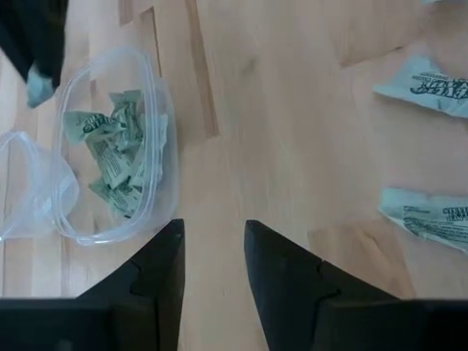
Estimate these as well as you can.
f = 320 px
Query: What planar move lines the claw up with the pale green Stevia packet at (421, 86), no forward motion? [meters] A rough figure will do.
Result: 0.11 m to the right / 0.04 m up
Query: how far in front of the tool tip is the pale green Stevia packet at (421, 86), along the approach
[meters] A rough figure will do.
Result: 0.07 m
Query: Quick one: is the container at (118, 72) leftward of the tool tip?
Result: Yes
Query: Should the gripper go up or down in the onboard camera view so it's aimed squarely at the container at (118, 72)?
Result: Up
